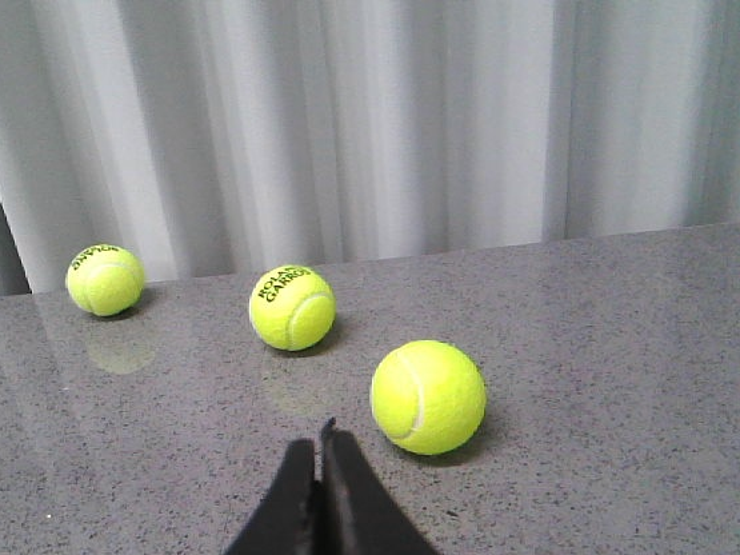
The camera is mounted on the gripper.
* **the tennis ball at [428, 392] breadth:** 65 millimetres
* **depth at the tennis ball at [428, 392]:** 362 millimetres
